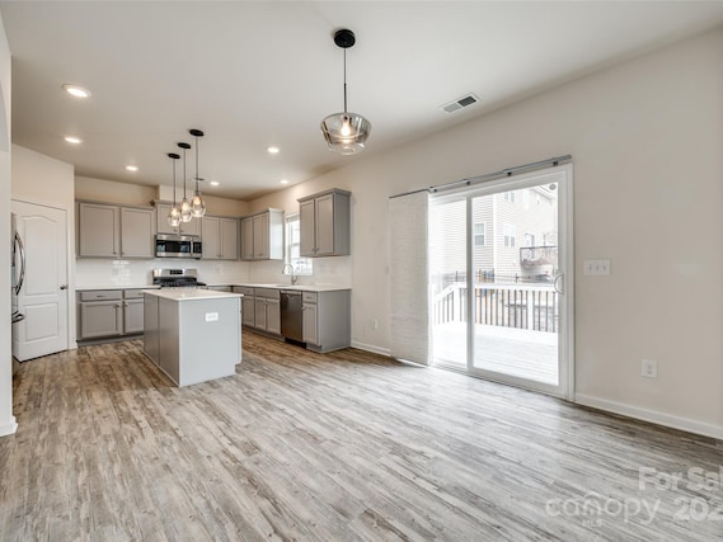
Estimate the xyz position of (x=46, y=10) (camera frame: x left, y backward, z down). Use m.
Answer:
(1.98, -2.15, -1.63)

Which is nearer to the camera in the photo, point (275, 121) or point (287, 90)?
point (287, 90)

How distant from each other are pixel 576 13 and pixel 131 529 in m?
3.77

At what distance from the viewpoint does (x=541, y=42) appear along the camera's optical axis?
8.00ft

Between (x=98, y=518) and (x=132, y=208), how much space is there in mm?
5594

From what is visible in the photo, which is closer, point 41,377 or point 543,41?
point 543,41

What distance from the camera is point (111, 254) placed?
226 inches

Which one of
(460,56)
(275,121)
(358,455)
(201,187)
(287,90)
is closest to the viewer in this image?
(358,455)

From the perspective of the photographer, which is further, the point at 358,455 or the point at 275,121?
the point at 275,121

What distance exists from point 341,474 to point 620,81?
3508 millimetres

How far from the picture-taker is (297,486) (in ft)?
6.15

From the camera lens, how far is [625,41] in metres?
2.42

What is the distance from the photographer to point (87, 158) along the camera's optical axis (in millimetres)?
4863

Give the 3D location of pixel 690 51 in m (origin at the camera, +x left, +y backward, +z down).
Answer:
(-2.32, -2.39, -1.55)

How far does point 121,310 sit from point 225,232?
2403 mm

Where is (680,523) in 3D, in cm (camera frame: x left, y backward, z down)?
(-149, -158, 118)

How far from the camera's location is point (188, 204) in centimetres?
403

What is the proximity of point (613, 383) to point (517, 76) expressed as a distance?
2.65 metres

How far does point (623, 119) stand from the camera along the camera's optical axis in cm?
267

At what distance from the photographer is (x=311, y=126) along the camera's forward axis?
3.86 m

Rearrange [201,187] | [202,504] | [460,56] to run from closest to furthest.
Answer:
[202,504]
[460,56]
[201,187]

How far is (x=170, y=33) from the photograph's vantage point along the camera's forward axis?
2358 mm

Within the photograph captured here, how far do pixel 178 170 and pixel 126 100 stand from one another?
230cm
